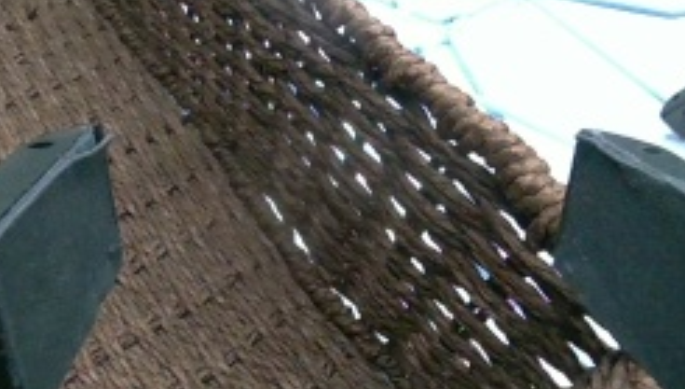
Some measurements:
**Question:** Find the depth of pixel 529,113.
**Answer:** Roughly 329 mm.

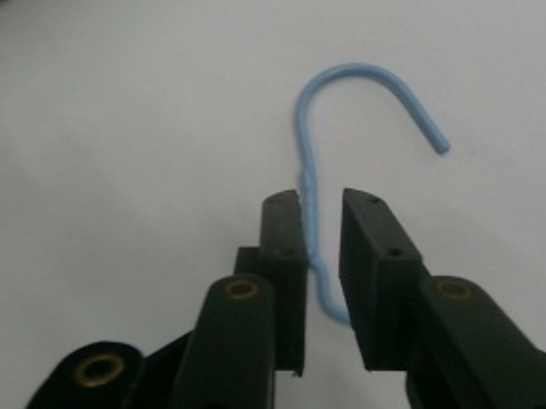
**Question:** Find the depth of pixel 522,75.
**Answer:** Roughly 172 mm.

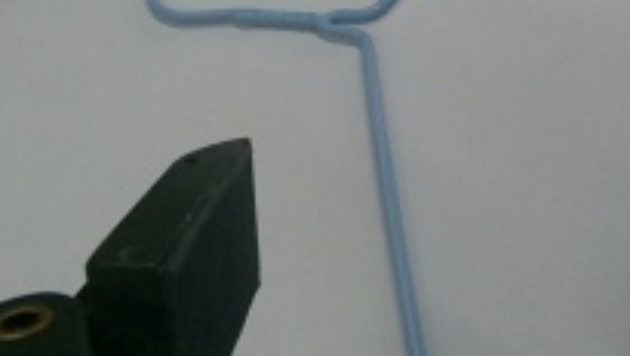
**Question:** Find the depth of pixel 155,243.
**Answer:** Roughly 73 mm.

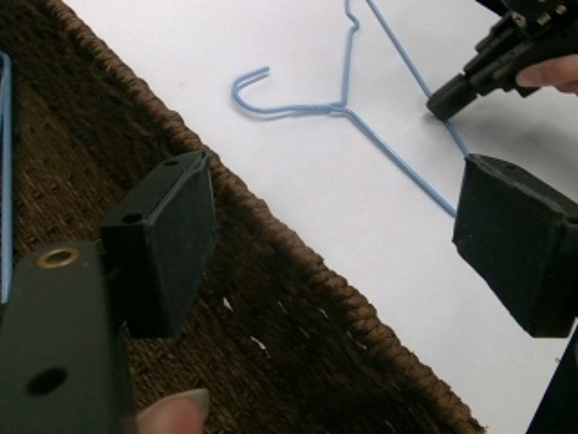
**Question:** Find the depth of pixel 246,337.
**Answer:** Roughly 218 mm.

